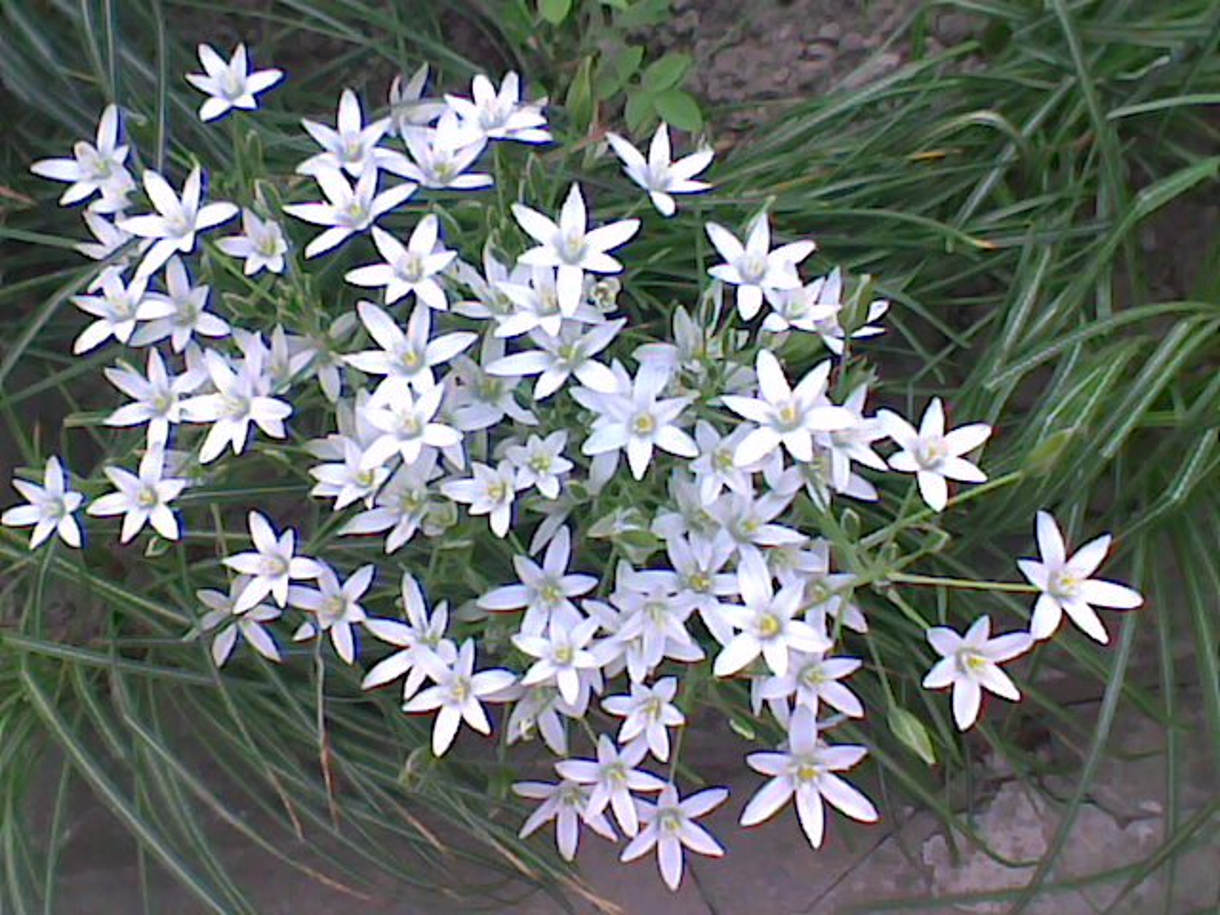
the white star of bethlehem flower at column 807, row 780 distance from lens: 54.0 centimetres
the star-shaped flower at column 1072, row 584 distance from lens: 51.4 centimetres
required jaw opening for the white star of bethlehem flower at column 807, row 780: 3.8 centimetres
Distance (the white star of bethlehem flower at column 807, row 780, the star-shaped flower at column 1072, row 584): 9.0 centimetres
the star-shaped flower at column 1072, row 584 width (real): 3.7 centimetres
